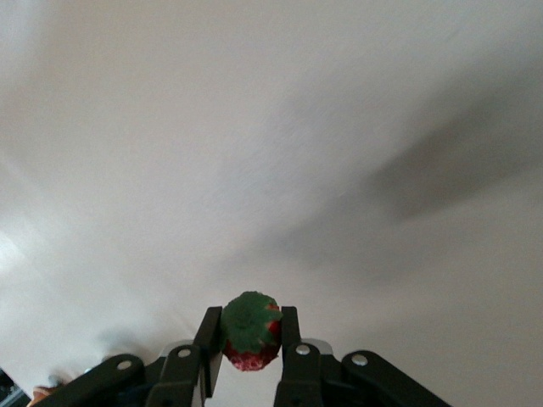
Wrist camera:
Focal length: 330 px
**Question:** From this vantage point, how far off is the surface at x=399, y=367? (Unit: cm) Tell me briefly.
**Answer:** The camera sees the surface at x=399, y=367 at a depth of 26.2cm.

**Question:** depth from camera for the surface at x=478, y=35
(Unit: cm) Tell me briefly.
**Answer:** Seen from the camera, the surface at x=478, y=35 lies at a depth of 15.1cm.

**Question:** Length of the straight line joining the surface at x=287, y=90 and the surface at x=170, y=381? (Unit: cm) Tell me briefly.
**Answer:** The real-world distance between the surface at x=287, y=90 and the surface at x=170, y=381 is approximately 16.7cm.

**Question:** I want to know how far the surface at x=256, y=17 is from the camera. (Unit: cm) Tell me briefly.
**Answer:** Relative to the camera, the surface at x=256, y=17 sits at a depth of 19.1cm.

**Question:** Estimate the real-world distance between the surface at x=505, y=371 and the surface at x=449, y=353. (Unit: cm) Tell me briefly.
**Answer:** The 3D distance between the surface at x=505, y=371 and the surface at x=449, y=353 comes to 3.4cm.

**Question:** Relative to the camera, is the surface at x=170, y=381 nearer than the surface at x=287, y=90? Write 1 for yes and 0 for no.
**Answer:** 1

